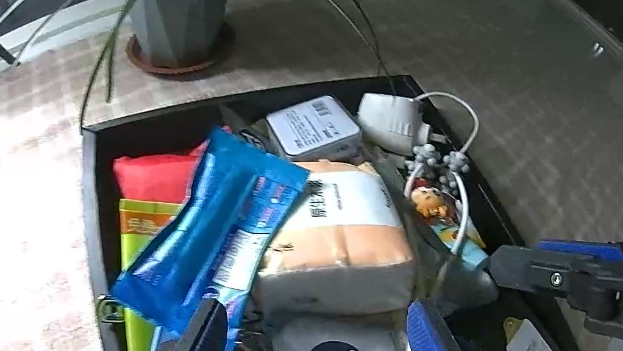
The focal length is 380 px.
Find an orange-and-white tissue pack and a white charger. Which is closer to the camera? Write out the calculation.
Orange-and-white tissue pack: pixel (338, 245), depth: about 20.2 cm
White charger: pixel (389, 119), depth: about 32.8 cm
Comparison: 20.2 < 32.8
Closer: orange-and-white tissue pack
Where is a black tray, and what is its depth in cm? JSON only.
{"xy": [91, 220], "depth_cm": 23.4}
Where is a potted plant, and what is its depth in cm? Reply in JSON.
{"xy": [179, 0], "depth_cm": 31.2}
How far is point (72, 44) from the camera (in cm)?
39.6
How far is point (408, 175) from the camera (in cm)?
31.3
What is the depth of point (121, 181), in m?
0.264
